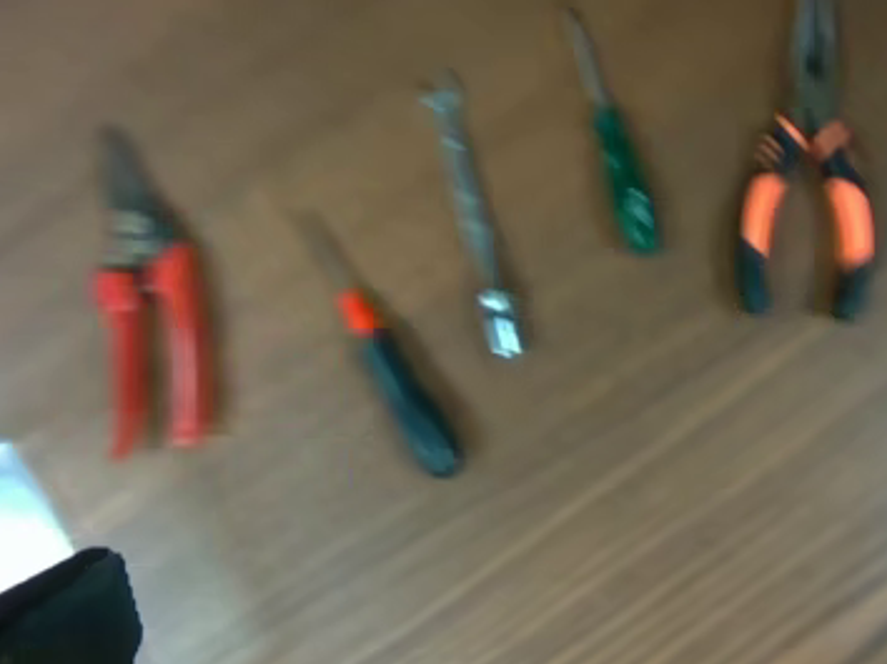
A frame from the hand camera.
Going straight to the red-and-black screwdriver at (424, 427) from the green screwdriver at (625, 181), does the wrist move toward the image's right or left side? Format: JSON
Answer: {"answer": "left"}
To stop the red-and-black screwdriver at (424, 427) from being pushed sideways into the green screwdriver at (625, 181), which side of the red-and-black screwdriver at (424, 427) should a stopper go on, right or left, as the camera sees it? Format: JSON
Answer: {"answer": "right"}
